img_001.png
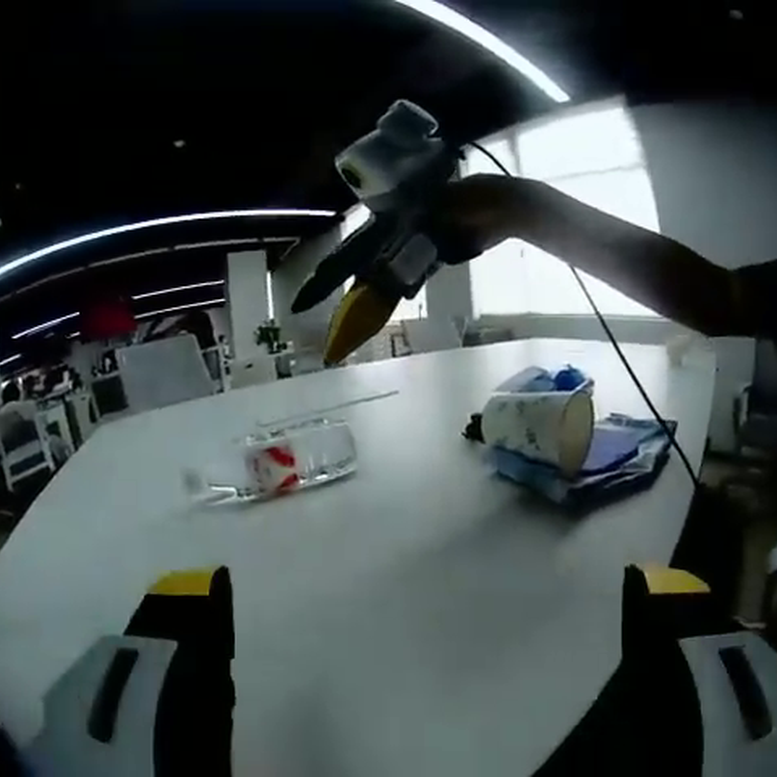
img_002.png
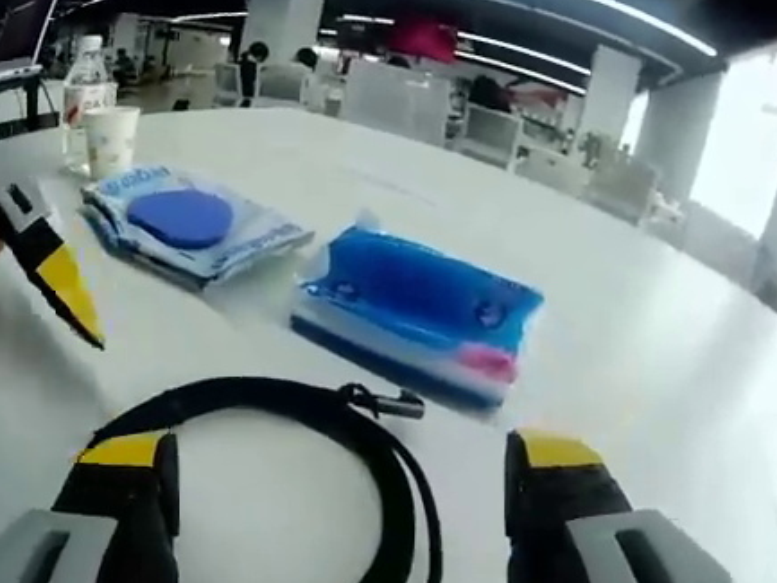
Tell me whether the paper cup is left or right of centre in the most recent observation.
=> left
